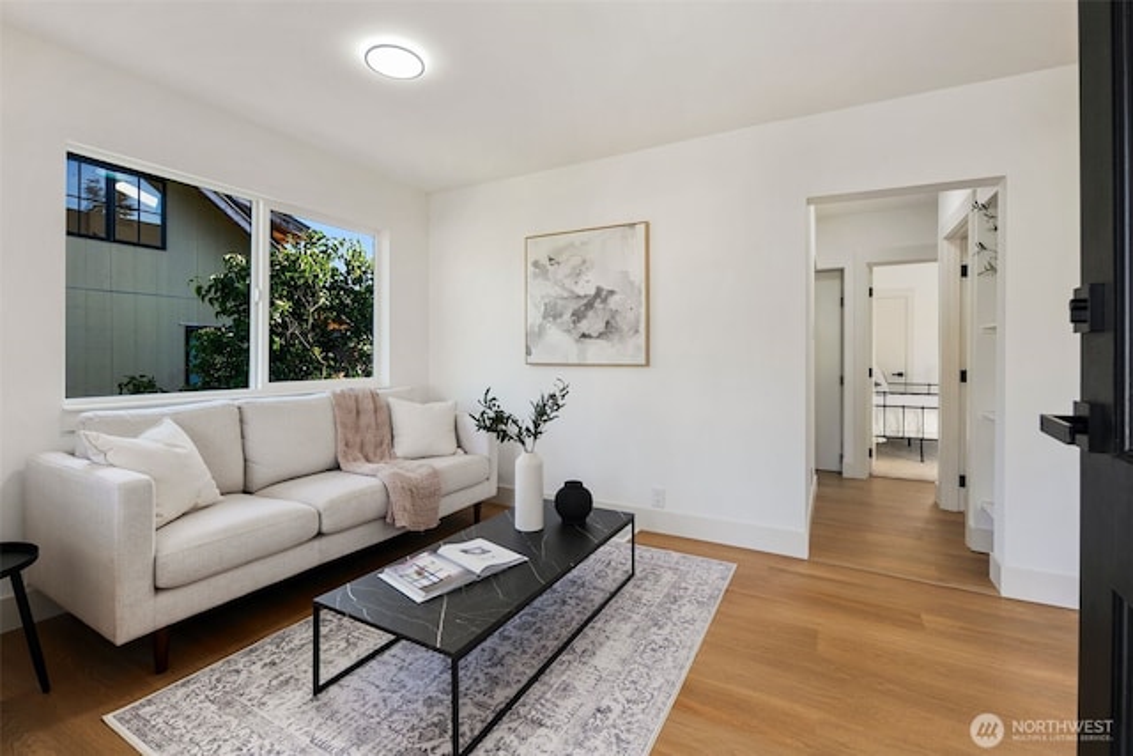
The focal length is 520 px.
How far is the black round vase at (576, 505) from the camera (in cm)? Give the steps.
Edges: (573, 479), (573, 526)
True size: about 21.5 cm
Apparent size = 526 - 479 = 47 px
Depth = focal length * true size / apparent size = 520 * 21.5 / 47 = 237.9 cm
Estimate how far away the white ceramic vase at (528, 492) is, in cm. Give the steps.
Edges: (529, 451), (528, 533)
True size: about 36.6 cm
Apparent size = sqrt((529 - 528)^2 + (533 - 451)^2) = 82 px
Depth = focal length * true size / apparent size = 520 * 36.6 / 82 = 232.1 cm
